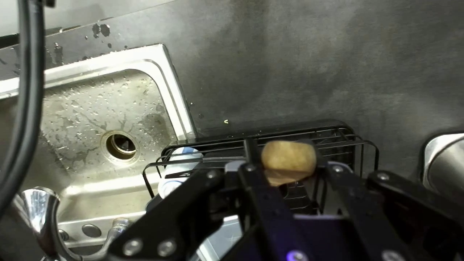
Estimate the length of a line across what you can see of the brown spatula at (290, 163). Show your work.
Physical size ≈ 2.3 cm
Edges: (285, 140), (295, 181)
Apparent size = √((295 - 285)² + (181 - 140)²) = 42 px
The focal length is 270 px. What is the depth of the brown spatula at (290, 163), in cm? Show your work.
Depth = focal length × physical size / apparent size = 270 × 2.3 / 42 = 14.8 cm
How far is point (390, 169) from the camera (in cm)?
57.2
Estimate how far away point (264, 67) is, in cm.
48.8
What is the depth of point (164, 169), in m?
0.471
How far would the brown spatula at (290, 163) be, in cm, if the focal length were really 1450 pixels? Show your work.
Depth = focal length × physical size / apparent size = 1450 × 2.3 / 42 = 79.4 cm
